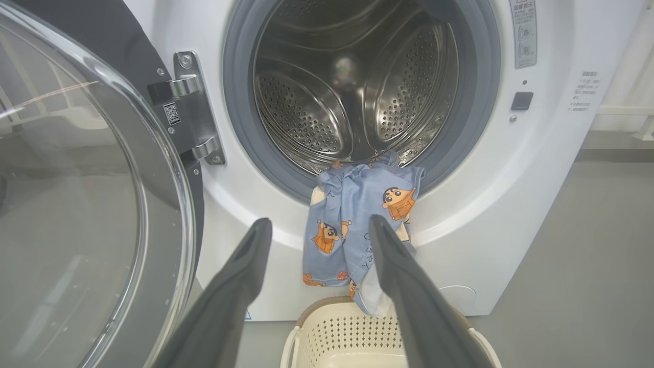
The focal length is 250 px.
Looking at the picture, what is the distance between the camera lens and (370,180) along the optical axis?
1.201ft

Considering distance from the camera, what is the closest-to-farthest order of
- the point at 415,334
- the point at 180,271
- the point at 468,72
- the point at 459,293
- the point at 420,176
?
the point at 415,334 < the point at 180,271 < the point at 468,72 < the point at 420,176 < the point at 459,293

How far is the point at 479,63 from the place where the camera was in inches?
11.26

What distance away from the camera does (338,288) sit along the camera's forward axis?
0.474 meters

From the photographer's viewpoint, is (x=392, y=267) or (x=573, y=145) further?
(x=573, y=145)

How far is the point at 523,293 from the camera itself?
23.95 inches

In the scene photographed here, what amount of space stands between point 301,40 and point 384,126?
301mm

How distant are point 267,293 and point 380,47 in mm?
601

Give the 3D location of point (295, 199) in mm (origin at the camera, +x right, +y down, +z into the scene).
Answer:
(-51, 4, 395)

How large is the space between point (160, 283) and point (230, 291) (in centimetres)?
18.0

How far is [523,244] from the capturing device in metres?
0.417

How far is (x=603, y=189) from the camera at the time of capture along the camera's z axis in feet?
3.148

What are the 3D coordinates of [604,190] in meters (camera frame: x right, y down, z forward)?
(1.111, -0.027, 0.954)

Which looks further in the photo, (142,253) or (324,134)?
(324,134)

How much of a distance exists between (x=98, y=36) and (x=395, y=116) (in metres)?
0.621

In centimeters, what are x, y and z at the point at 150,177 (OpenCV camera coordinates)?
(-13.9, -1.6, 19.5)

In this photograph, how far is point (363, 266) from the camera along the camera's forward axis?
1.232ft

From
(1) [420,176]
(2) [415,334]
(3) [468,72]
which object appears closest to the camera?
(2) [415,334]

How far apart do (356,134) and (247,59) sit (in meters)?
0.453

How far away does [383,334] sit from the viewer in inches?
19.47

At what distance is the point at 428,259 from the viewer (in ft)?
1.422

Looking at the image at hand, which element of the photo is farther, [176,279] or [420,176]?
[420,176]

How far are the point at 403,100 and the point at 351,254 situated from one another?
0.470m
